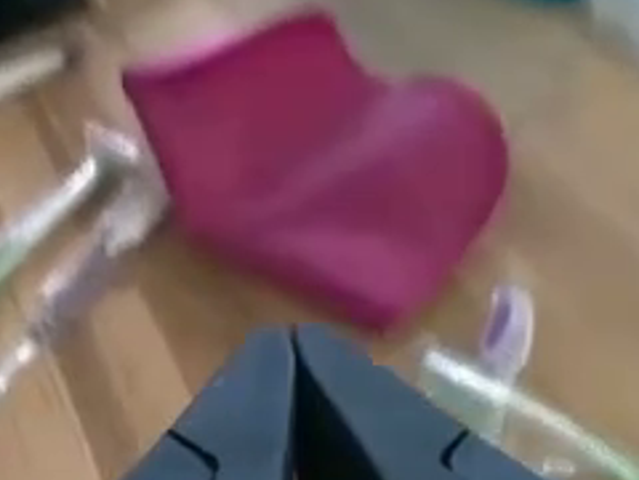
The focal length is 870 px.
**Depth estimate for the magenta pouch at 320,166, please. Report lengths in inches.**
~14.1 inches

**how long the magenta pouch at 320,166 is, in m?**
~0.170 metres

